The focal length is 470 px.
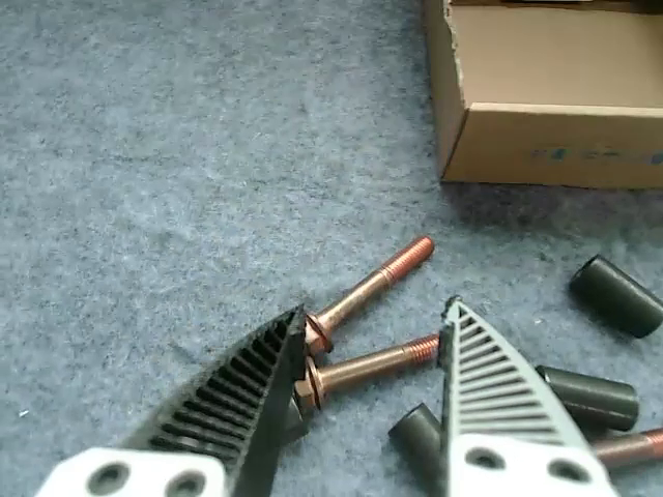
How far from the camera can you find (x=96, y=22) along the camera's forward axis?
278mm

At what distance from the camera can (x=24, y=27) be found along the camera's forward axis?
277 millimetres

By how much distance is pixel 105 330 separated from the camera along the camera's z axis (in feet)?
0.648

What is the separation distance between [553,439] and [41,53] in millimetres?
313

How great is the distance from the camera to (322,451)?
17.8 cm

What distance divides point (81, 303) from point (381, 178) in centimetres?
14.8

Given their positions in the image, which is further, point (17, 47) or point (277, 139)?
point (17, 47)

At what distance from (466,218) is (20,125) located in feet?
0.767

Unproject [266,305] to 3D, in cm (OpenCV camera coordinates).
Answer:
(-2.8, 2.5, 20.2)

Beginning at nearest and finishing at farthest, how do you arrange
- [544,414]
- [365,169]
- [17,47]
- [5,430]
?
[544,414], [5,430], [365,169], [17,47]

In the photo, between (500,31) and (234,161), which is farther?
(500,31)

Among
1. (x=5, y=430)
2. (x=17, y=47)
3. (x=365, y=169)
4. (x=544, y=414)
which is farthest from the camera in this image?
(x=17, y=47)

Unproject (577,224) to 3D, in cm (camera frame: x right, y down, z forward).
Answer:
(11.5, -1.1, 21.9)

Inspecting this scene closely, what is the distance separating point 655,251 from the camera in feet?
0.701

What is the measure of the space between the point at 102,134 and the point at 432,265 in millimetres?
180

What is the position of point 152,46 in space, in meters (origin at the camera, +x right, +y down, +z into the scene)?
(-0.103, -0.116, 0.270)

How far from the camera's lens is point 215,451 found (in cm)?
8.3

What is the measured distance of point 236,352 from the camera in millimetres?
108

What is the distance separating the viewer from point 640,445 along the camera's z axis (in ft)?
0.547

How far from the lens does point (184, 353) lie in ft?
0.635

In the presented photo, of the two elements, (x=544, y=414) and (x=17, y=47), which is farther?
(x=17, y=47)

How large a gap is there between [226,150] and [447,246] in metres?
0.120

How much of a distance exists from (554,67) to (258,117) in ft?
0.544
